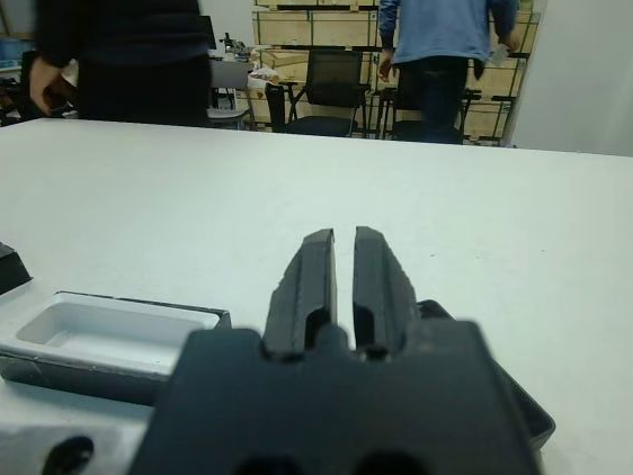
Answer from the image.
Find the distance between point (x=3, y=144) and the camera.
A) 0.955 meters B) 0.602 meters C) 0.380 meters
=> B
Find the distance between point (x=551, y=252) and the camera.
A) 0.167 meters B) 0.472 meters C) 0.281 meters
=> C
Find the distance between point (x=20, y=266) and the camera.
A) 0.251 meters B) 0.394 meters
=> A
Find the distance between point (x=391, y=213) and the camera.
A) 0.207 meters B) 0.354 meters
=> B
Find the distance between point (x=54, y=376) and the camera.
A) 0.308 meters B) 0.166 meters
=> B
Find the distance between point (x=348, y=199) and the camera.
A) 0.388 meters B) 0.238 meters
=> A
